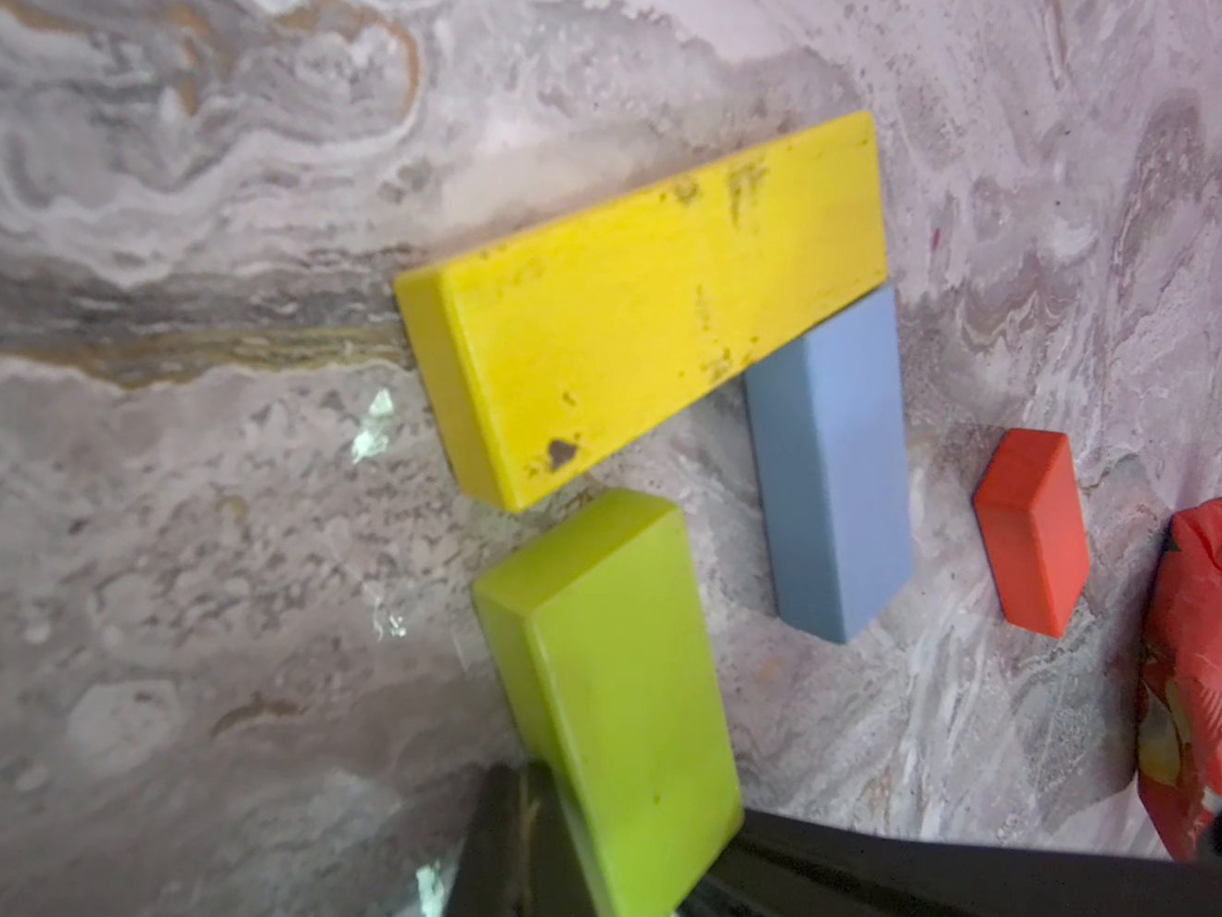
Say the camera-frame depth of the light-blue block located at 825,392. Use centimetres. 10.9 cm, roughly.
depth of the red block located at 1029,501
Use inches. It's roughly 6.8 in from the lens.
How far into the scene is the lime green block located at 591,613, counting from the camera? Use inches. Around 3.3 in.
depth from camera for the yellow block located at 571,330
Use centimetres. 7.7 cm, roughly.
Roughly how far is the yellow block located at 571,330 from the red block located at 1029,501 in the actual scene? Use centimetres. They're about 17.0 cm apart.
